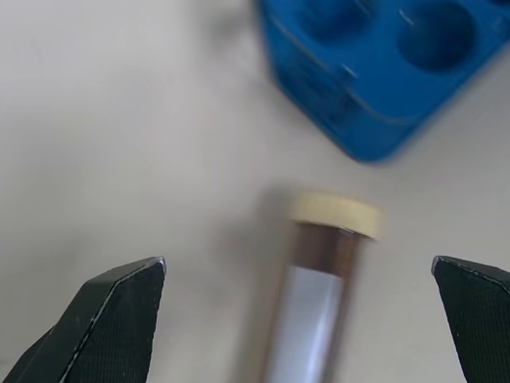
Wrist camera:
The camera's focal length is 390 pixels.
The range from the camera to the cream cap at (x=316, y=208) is 6 inches.
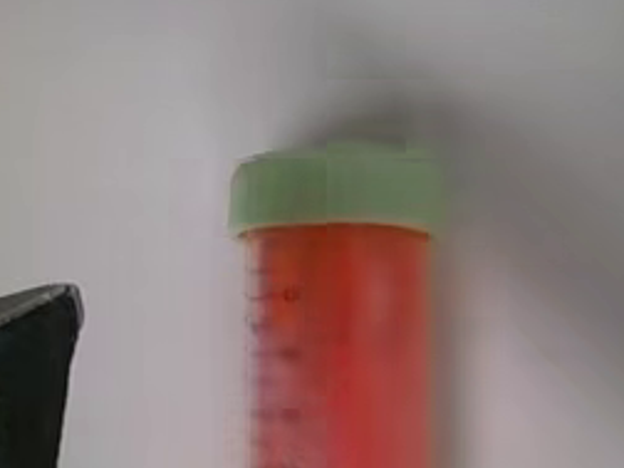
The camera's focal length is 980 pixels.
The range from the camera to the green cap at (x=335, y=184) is 6 inches.
